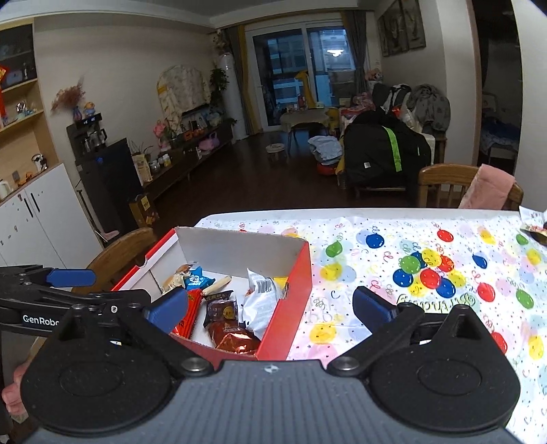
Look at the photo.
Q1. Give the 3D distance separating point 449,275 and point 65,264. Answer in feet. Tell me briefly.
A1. ~7.2ft

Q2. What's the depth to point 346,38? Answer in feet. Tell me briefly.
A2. I'd say 11.7ft.

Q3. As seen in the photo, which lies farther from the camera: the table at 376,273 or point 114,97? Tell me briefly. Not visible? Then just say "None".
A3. Point 114,97 is further away.

